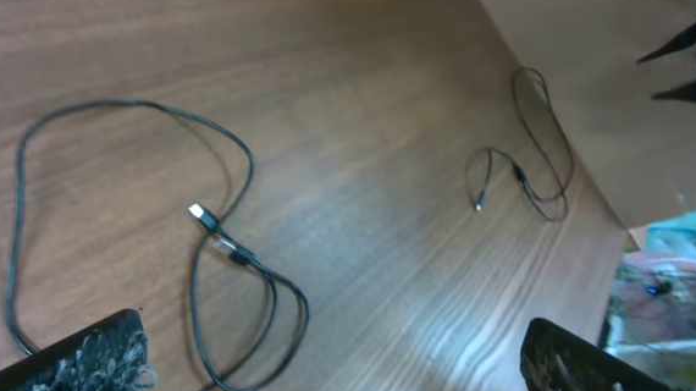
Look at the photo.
Question: From the camera's point of view, which is nearer: the spot at pixel (476,28) or the spot at pixel (66,51)?
A. the spot at pixel (476,28)
B. the spot at pixel (66,51)
Answer: B. the spot at pixel (66,51)

Question: Distance of the spot at pixel (326,341) from the lens?
A. 33.5 cm
B. 16.4 cm
Answer: A. 33.5 cm

Question: How far does the spot at pixel (404,40) lie from the point of view of this shot?
A. 18.4 cm
B. 57.2 cm
C. 32.4 cm
Answer: B. 57.2 cm

Question: The spot at pixel (299,119) is how far from the camera?
A. 40.5 cm
B. 60.0 cm
Answer: A. 40.5 cm

